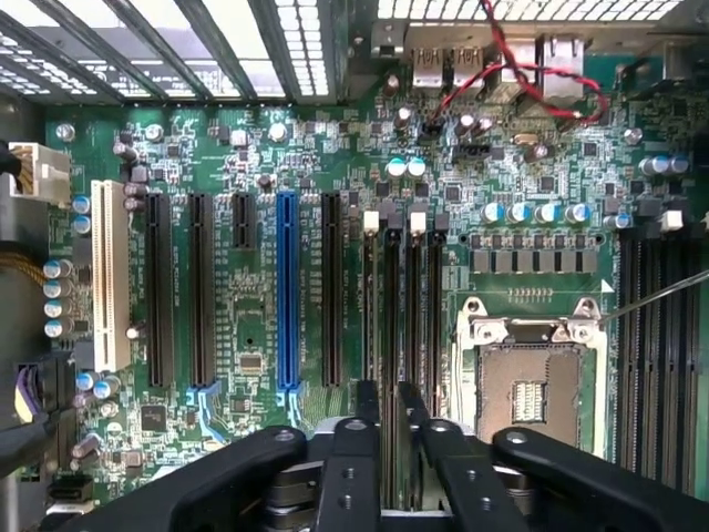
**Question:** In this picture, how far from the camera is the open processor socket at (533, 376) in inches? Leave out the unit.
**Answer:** 8.3

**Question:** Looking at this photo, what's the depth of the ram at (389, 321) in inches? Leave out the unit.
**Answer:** 8.2

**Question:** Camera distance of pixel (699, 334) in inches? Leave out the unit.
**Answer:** 8.3

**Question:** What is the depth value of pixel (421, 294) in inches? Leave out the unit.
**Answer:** 8.2

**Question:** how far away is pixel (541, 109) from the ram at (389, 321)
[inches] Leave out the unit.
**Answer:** 4.7

